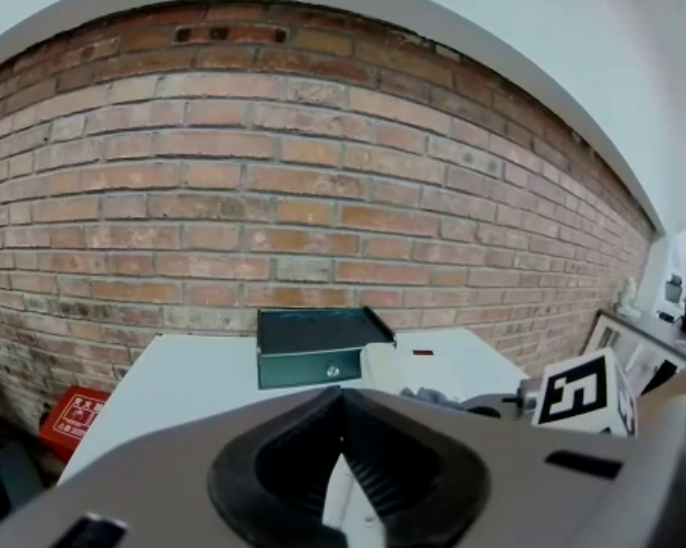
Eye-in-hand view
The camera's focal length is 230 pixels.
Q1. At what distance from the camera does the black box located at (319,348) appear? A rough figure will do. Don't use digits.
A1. fifteen inches

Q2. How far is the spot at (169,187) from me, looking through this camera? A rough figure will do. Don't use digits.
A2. fourteen inches

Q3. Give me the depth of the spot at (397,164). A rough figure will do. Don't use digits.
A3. eighteen inches

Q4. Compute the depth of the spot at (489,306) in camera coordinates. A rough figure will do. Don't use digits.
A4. twenty-five inches

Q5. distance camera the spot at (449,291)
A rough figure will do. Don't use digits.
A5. twenty-three inches

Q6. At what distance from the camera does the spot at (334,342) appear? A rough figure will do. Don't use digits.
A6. fifteen inches

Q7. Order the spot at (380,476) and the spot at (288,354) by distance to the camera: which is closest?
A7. the spot at (380,476)

